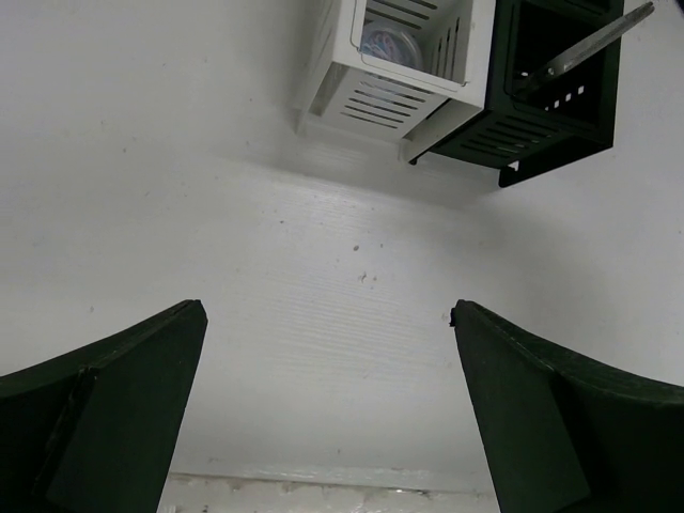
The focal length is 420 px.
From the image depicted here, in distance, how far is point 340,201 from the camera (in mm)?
379

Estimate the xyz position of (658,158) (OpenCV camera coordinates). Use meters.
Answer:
(0.370, -0.122, 0.487)

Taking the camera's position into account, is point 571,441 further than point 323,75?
No

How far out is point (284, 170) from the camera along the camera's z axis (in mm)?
367

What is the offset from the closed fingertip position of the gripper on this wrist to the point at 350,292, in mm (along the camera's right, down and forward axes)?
(10, 10, 227)

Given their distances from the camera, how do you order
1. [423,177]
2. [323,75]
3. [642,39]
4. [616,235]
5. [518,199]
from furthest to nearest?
1. [642,39]
2. [616,235]
3. [518,199]
4. [423,177]
5. [323,75]

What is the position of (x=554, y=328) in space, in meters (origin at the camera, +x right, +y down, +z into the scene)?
(0.217, 0.069, 0.432)

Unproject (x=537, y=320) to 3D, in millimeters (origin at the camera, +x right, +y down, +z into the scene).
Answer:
(197, 59, 427)

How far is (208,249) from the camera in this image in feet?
1.135

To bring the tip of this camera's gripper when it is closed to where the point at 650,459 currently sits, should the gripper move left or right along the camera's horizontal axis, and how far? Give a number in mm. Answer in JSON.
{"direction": "right", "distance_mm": 48}

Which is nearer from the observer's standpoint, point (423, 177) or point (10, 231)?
point (10, 231)

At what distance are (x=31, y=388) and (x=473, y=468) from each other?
40.9 centimetres

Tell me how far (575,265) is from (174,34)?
1.466 feet

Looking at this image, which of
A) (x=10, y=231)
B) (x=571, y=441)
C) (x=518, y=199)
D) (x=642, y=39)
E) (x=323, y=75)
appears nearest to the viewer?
(x=571, y=441)

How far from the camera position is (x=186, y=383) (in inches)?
5.24

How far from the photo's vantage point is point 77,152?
324 millimetres

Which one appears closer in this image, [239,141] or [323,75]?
[323,75]

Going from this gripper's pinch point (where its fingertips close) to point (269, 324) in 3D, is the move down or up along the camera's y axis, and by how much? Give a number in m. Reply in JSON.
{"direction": "down", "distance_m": 0.036}

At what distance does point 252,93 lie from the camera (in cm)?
36.4

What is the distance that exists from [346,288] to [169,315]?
10.11 inches

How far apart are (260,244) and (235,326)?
72 mm

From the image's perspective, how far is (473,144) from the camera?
1.195ft

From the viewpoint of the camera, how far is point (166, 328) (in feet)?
0.387

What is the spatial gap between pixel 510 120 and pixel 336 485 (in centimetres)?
32.8

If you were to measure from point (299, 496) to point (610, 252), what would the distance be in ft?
1.334

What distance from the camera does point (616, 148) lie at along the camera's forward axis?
0.471 meters

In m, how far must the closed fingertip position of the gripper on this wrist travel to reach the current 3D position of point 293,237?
0.223
